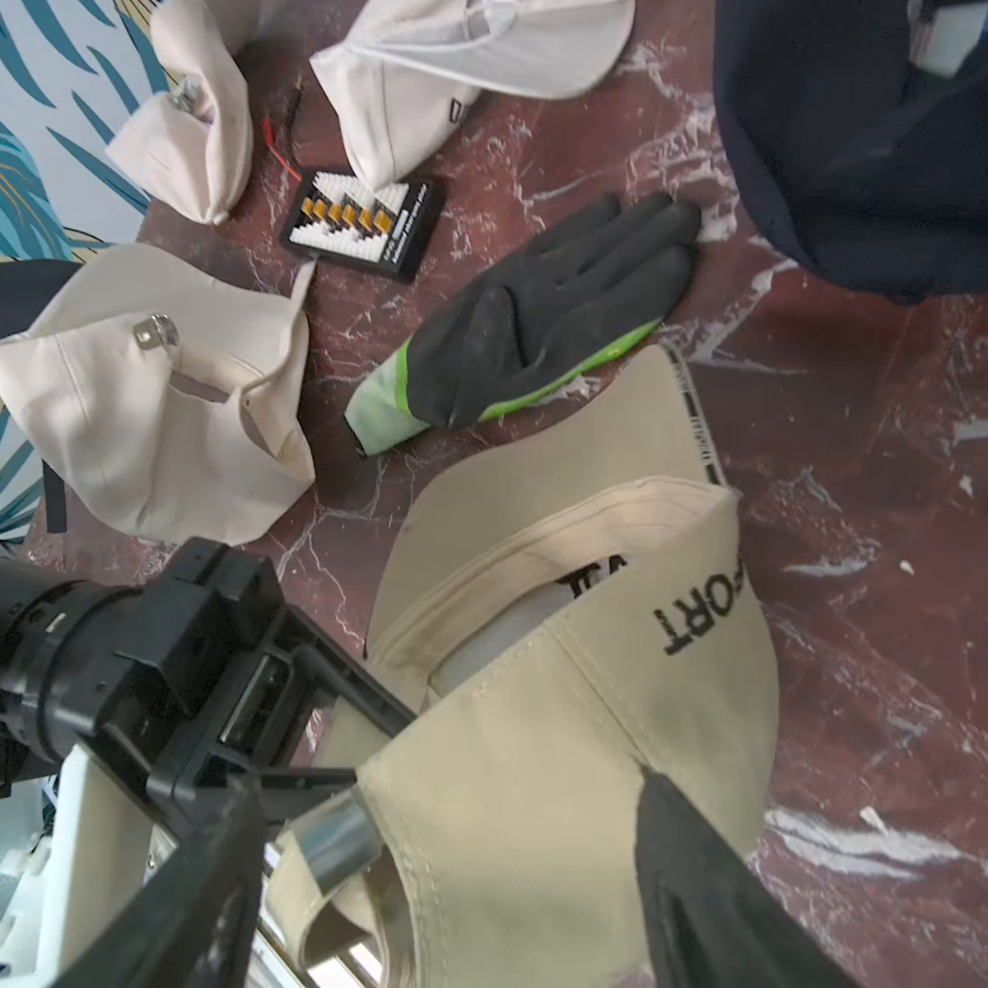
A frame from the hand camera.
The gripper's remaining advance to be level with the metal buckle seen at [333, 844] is 0.025 m.
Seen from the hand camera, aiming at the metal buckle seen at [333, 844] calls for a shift down.
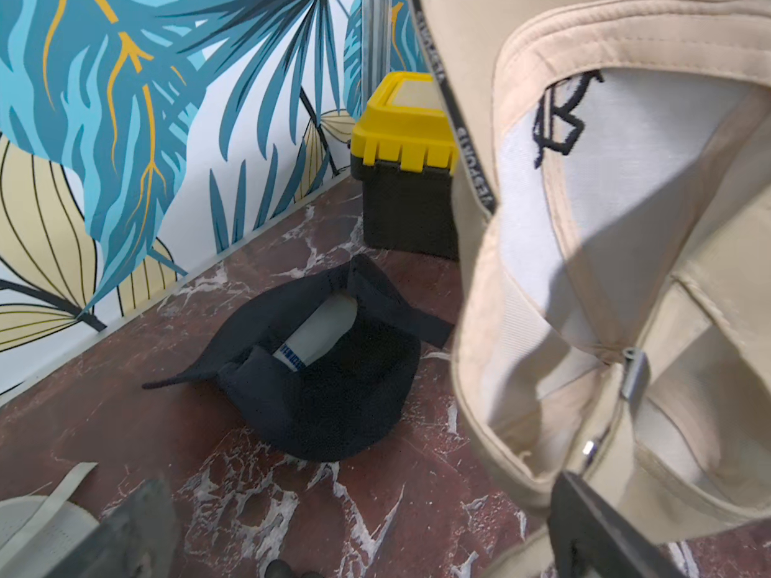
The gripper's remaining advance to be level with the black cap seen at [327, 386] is 0.219 m.
